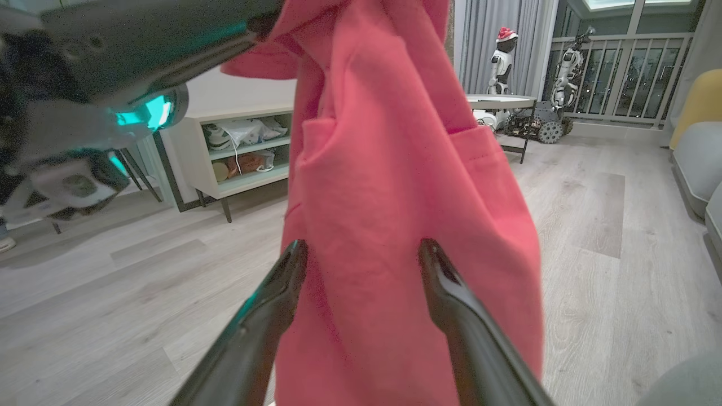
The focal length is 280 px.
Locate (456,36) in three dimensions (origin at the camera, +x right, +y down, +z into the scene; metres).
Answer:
(1.025, -1.794, 3.009)

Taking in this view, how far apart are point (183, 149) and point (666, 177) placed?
9.514 ft

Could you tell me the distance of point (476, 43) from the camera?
3163 millimetres

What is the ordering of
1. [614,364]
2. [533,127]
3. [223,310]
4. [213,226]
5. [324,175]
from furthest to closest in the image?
[533,127]
[213,226]
[223,310]
[614,364]
[324,175]

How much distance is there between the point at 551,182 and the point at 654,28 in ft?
7.713

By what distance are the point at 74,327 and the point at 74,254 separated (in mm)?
571

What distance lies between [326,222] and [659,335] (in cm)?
104.7

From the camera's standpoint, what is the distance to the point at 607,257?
1.032 m

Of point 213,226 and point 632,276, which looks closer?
point 632,276

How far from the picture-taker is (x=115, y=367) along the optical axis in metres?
0.689

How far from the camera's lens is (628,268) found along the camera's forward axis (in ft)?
3.171

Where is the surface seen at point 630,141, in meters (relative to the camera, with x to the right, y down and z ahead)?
(2.645, -0.614, 2.709)

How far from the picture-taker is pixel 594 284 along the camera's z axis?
90.2cm

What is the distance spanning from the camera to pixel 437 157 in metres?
0.126

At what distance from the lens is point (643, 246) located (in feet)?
3.564

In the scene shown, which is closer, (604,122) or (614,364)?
(614,364)

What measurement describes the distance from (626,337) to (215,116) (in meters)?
1.664

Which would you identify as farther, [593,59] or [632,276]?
[593,59]

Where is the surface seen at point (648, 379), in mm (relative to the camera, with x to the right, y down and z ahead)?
(647, 396, 604)

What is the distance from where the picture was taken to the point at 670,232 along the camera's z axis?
1172mm

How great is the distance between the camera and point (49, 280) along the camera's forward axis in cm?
104.1

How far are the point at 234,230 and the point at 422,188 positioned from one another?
135.4 centimetres

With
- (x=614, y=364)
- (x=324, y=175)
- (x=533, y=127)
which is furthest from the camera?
(x=533, y=127)
